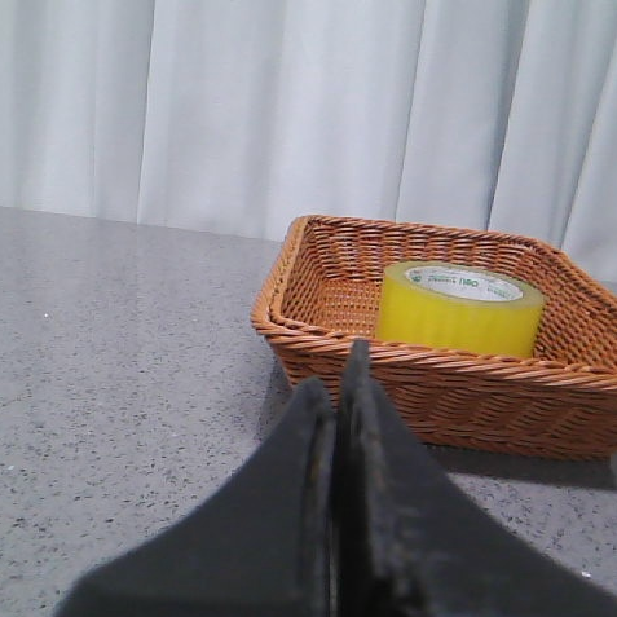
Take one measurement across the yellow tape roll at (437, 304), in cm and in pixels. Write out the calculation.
Actual size ≈ 10.4 cm
Opposite edges: (382, 297), (539, 318)
Size in the image = √((539 − 382)² + (318 − 297)²) = 158 px
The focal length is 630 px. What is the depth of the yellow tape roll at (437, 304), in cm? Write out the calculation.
Depth = focal length × actual size / size in the image = 630 × 10.4 / 158 = 41.5 cm
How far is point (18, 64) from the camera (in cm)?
72.9
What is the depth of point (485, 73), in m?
0.734
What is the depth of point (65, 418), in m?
0.331
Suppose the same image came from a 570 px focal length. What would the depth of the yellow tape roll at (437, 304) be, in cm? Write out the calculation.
Depth = focal length × actual size / size in the image = 570 × 10.4 / 158 = 37.5 cm
